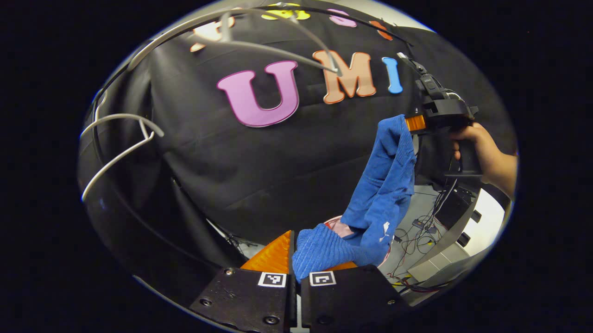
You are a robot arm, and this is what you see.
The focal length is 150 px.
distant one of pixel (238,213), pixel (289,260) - Pixel (238,213).
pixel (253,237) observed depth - 74.4 centimetres.
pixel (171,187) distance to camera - 44.0 centimetres.
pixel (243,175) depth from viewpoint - 58.3 centimetres.
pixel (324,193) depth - 75.4 centimetres.
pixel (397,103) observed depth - 63.9 centimetres.
